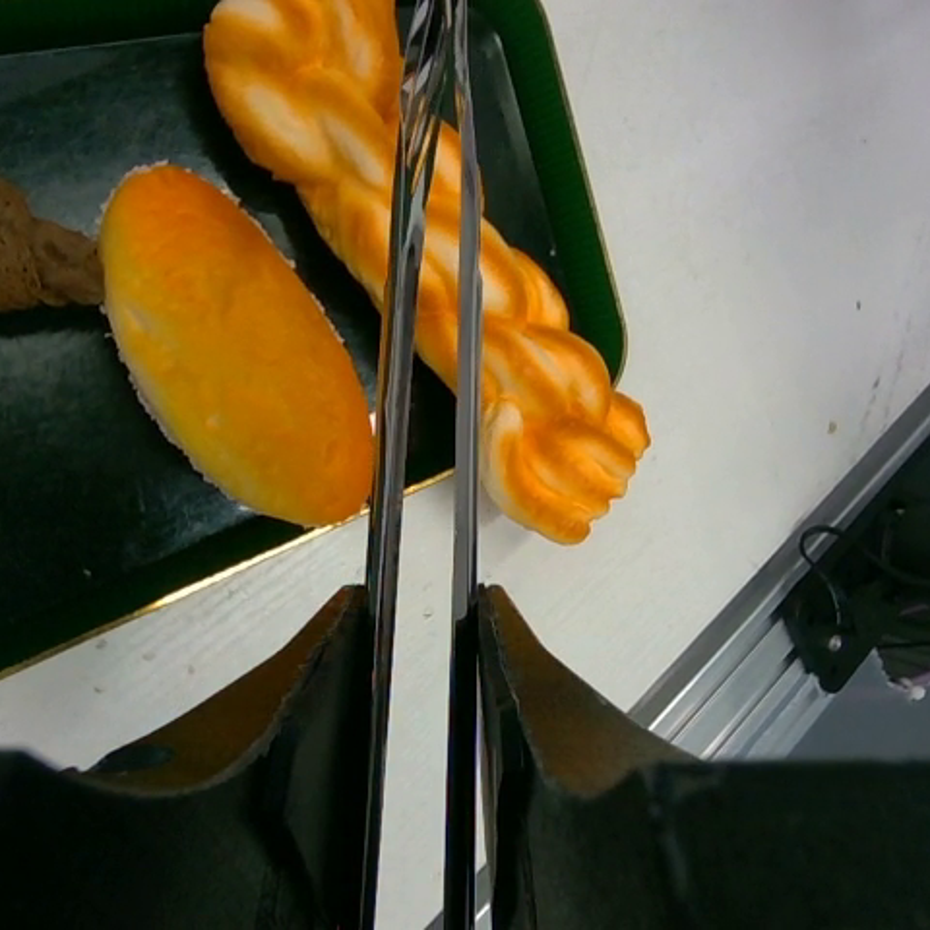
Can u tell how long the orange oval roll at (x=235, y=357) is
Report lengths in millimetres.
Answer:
112 millimetres
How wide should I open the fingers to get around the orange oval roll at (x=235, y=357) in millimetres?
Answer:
59 millimetres
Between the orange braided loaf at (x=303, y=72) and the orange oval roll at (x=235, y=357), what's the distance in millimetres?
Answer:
103 millimetres
